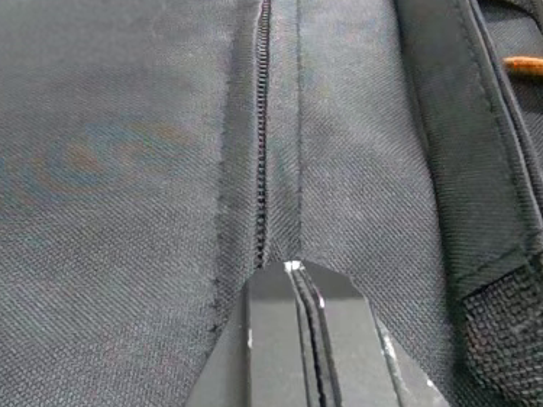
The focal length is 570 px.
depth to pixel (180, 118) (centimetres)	16
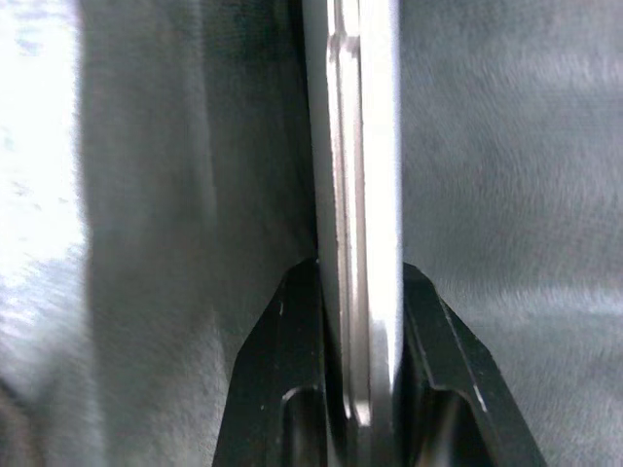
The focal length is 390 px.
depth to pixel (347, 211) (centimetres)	6
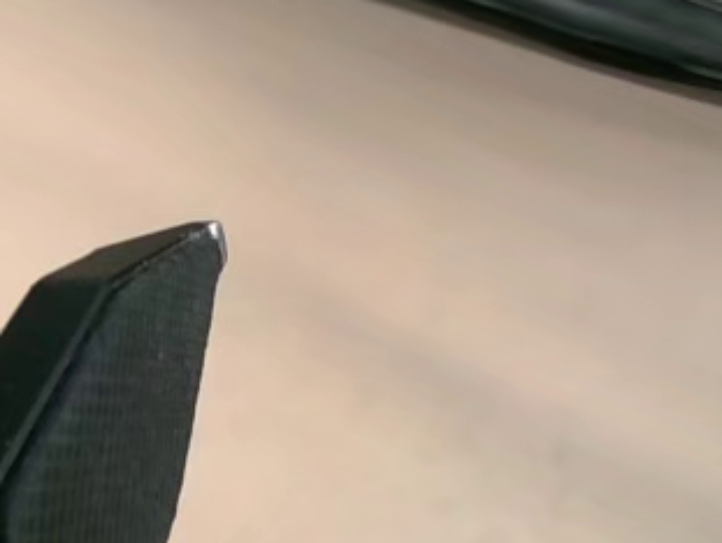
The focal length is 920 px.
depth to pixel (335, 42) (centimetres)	32
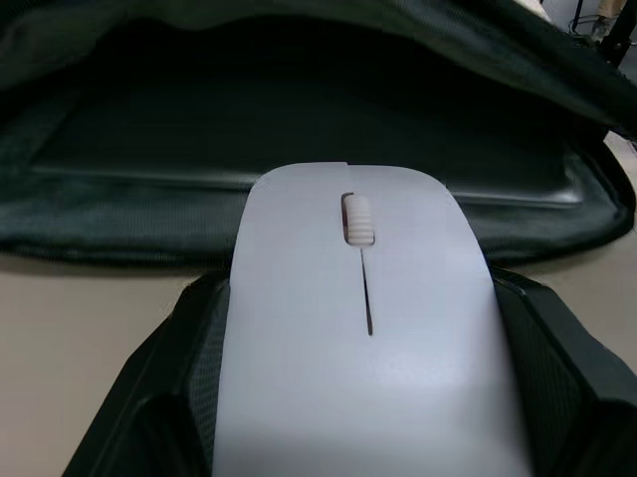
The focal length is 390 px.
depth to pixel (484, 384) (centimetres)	7
